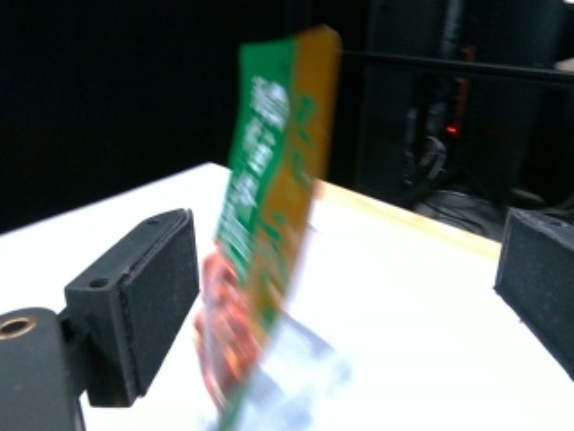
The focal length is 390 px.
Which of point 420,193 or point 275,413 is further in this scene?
point 420,193

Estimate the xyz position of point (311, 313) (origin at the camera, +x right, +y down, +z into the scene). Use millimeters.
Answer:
(22, 87, 347)

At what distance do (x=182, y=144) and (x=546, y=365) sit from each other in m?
1.352

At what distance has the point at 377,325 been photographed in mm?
327

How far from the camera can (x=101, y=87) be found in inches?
47.34

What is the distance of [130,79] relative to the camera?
1.253 m

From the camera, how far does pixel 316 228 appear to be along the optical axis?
18.58 inches

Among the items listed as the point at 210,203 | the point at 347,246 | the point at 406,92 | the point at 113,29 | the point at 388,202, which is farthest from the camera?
the point at 388,202

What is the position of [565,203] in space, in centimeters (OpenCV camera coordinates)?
(127.3, -5.3, 168.7)

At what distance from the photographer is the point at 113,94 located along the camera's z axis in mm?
1236

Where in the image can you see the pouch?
[269, 223]

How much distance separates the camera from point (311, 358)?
11.76 inches

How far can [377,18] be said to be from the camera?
134.2 centimetres

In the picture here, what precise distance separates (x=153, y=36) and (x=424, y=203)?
1390 millimetres

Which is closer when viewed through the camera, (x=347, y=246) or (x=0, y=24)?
(x=347, y=246)

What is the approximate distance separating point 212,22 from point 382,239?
3.972ft

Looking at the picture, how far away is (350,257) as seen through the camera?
0.416 m

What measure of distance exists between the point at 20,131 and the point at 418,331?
118.8 cm
